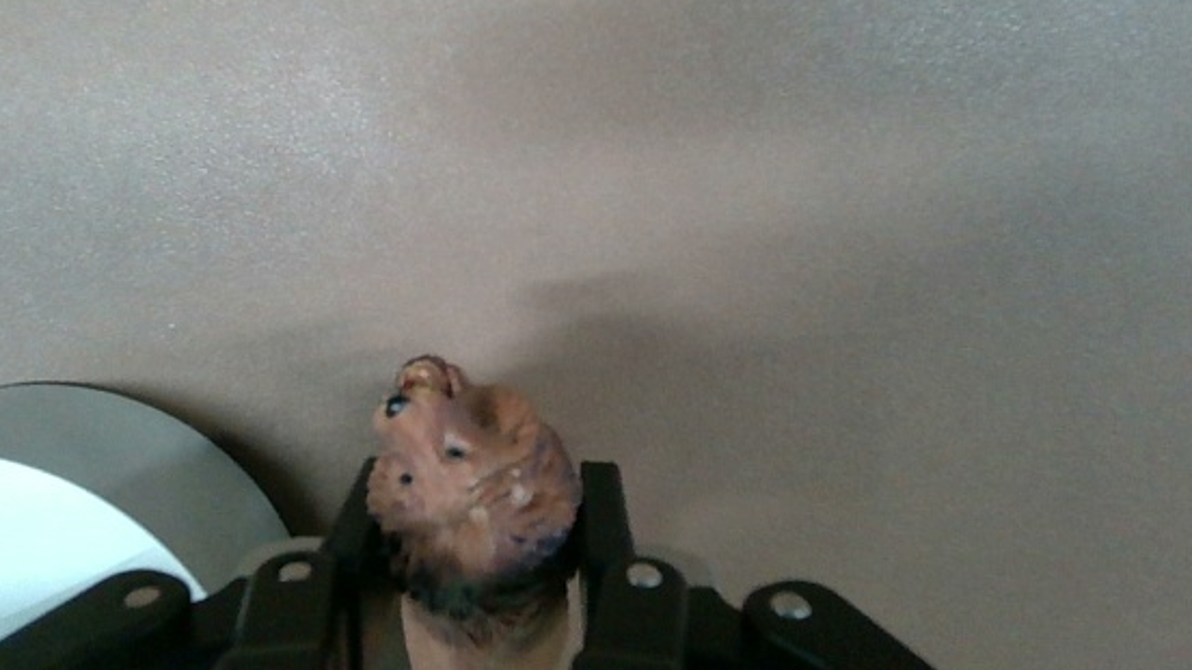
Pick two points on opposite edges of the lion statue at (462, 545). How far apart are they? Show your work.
Physical size ≈ 2.7 cm
Edges: (387, 545), (564, 545)
Size in the image = 564 − 387 = 177 px
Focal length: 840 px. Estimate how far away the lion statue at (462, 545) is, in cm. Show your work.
Distance from the camera = focal length × physical size ÷ size in the image = 840 × 2.7 ÷ 177 = 12.8 cm
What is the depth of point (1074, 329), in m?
0.18
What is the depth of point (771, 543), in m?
0.19
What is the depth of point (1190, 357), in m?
0.18
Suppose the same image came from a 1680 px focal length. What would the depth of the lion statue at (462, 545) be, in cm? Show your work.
Distance from the camera = focal length × physical size ÷ size in the image = 1680 × 2.7 ÷ 177 = 25.6 cm
